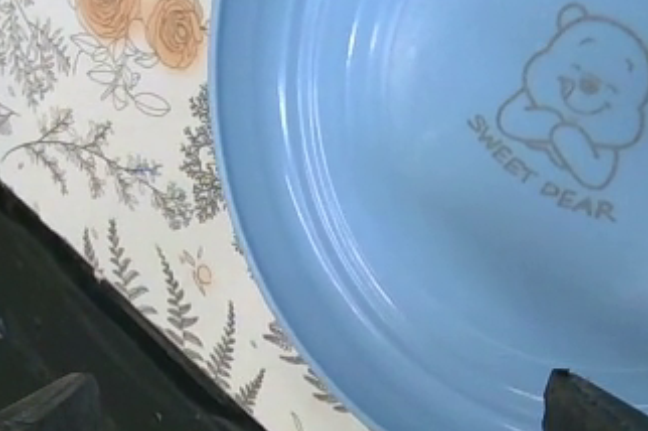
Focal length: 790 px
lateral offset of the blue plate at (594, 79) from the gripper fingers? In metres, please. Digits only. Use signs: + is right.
0.062

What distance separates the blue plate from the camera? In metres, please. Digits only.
0.181

